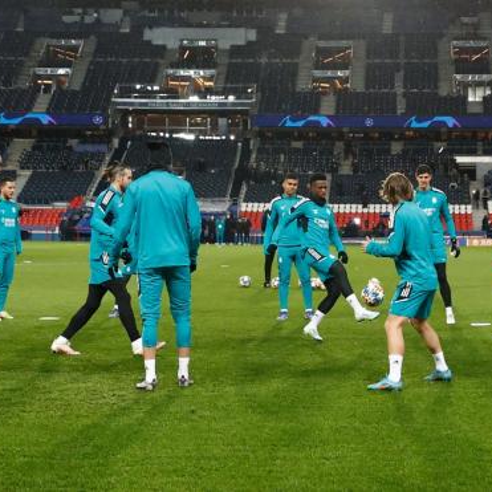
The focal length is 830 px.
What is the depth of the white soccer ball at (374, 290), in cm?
1009.4
